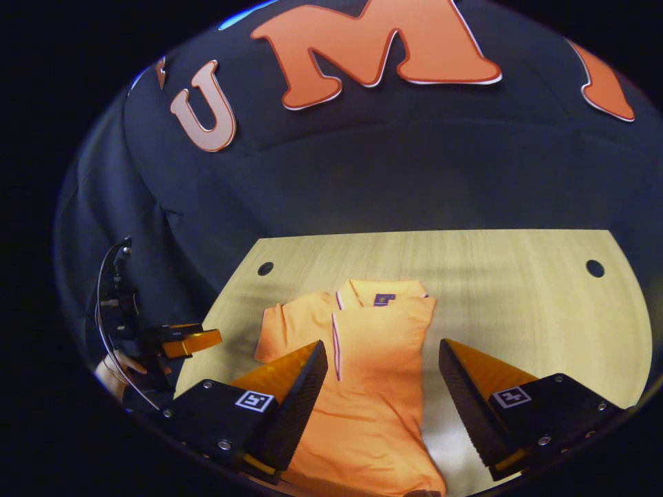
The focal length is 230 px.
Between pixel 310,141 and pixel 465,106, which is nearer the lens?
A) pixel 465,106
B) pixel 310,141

A)

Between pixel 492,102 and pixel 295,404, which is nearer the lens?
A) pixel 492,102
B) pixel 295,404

B)

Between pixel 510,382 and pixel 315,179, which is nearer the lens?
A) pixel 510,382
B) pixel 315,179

A)

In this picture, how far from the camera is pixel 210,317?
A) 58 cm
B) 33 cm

A)

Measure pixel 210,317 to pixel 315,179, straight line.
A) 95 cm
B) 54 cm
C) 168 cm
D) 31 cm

B)

